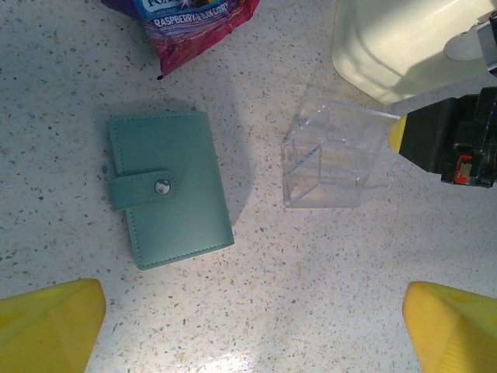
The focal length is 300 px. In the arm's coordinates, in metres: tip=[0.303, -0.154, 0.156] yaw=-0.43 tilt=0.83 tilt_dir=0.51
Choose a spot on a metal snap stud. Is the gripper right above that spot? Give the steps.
Metal snap stud: at (163, 186)
Spot straight below the gripper: (147, 264)
Error right in the picture ≈ 0.005 m
Error up in the picture ≈ 0.052 m
Picture right, in the arm's axes = (cos(yaw), sin(yaw)) = (cos(-0.43), sin(-0.43)) = (0.909, -0.417)
Picture up, in the arm's axes = (-sin(yaw), cos(yaw)) = (0.417, 0.909)
Move = error right × picture right + error up × picture up = 0.005 × (0.909, -0.417) + 0.052 × (0.417, 0.909) = (0.026, 0.045) m
Goal = tip + move = (0.303, -0.154) + (0.026, 0.045) = (0.329, -0.109) m
Distance to move = √(0.026² + 0.045²) = 0.052 m
Lined up (within 0.02 m)? 0.052 ≥ 0.02, so no
